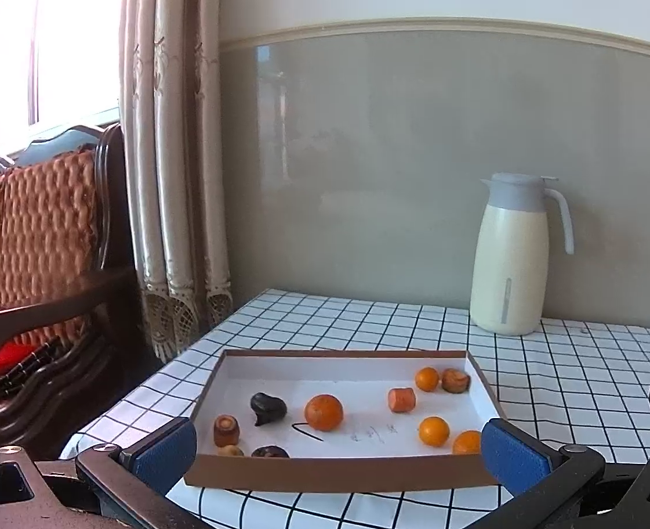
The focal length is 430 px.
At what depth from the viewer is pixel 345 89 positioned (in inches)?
31.75

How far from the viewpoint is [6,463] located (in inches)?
2.86

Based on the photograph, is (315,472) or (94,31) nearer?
(315,472)

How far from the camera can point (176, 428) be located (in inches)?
4.77

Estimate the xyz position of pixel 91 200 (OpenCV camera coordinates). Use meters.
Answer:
(-0.533, -0.160, 0.889)

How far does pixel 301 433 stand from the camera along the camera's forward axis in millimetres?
458

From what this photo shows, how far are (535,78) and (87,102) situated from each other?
122.8 cm

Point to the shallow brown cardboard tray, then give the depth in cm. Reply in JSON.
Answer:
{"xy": [341, 477], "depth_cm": 36.1}

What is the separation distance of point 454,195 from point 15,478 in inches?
31.49

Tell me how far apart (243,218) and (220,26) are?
0.449 m

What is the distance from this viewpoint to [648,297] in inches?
27.15

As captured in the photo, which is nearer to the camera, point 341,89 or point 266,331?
point 266,331

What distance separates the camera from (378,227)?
0.848 meters

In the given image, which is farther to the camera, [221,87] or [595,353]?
[221,87]

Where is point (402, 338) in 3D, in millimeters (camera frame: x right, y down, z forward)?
(126, 121, 698)

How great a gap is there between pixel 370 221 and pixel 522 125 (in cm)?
35.1

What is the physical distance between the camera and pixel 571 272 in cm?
73.9

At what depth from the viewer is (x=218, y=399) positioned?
493mm
